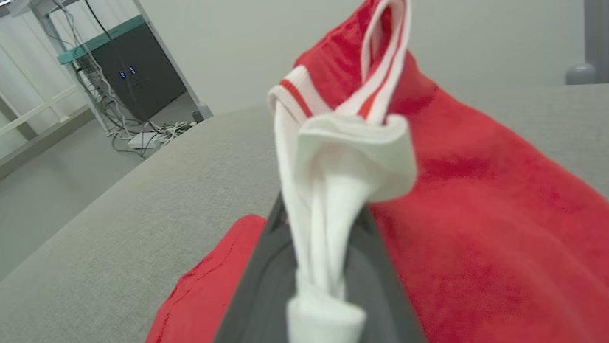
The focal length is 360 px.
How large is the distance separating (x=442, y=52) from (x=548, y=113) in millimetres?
362

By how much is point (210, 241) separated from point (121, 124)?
1747mm

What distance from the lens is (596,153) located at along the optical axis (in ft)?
0.757

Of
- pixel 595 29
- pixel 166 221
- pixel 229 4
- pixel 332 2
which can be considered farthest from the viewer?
pixel 229 4

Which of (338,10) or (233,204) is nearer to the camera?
(233,204)

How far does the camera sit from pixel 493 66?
1.917ft

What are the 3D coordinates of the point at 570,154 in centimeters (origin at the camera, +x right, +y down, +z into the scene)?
(18.4, -1.2, 24.0)

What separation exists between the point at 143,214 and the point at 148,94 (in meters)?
1.631

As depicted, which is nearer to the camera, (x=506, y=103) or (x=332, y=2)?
(x=506, y=103)

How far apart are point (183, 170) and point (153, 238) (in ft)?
0.478

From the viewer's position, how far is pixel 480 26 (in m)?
0.557

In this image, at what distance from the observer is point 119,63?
1709 mm

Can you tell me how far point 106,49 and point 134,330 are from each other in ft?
5.585

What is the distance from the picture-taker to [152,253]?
34.3 centimetres

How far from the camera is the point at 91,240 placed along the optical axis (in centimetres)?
42.1

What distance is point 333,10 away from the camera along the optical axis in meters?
0.685

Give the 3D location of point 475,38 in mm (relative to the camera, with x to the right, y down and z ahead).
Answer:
(280, -218, 573)

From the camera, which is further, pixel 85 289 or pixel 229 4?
pixel 229 4

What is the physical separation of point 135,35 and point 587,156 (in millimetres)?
1943

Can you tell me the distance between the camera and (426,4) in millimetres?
581

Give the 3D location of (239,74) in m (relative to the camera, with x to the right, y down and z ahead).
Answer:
(-0.174, -0.260, 0.970)

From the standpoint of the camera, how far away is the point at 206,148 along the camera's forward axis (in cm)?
53.0

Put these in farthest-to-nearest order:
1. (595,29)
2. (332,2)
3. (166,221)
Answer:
(332,2) > (595,29) > (166,221)
